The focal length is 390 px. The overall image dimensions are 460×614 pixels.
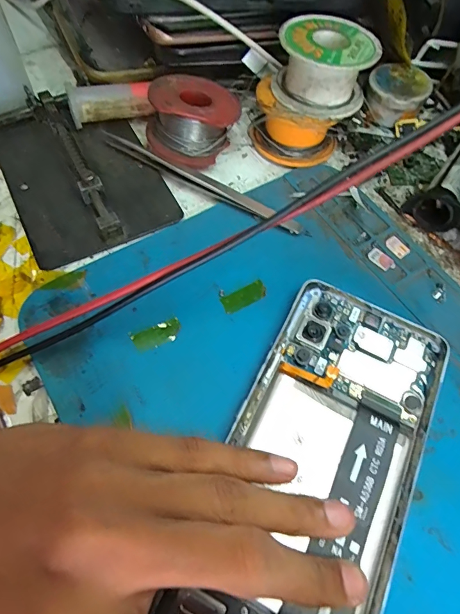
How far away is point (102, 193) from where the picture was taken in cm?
21.0

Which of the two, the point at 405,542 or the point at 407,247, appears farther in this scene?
the point at 407,247

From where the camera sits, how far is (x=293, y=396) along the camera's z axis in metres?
0.164

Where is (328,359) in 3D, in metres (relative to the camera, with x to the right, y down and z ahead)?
(0.044, 0.023, 0.174)

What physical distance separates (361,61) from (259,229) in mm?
117

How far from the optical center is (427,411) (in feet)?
0.544

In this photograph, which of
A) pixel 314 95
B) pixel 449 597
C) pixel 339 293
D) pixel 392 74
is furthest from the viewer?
pixel 392 74

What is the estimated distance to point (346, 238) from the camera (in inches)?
8.46

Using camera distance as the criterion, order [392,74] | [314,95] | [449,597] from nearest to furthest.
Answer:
[449,597] → [314,95] → [392,74]

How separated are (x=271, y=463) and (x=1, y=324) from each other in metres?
0.137

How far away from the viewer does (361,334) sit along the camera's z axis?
18.0 centimetres

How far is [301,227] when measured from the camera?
21.6 centimetres

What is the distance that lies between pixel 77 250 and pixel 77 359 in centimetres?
6.0

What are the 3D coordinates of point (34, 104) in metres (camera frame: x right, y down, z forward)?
(-0.116, -0.120, 0.231)

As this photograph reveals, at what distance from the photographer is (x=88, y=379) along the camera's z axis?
171 mm

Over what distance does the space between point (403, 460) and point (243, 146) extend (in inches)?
7.68

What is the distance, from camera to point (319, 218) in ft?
0.721

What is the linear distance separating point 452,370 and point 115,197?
0.629 feet

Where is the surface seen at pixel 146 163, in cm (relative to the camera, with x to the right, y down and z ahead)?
(-4.9, -8.4, 22.7)

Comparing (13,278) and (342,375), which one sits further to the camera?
(13,278)

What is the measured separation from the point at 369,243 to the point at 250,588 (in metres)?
0.170

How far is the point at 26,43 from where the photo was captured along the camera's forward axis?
0.276 meters
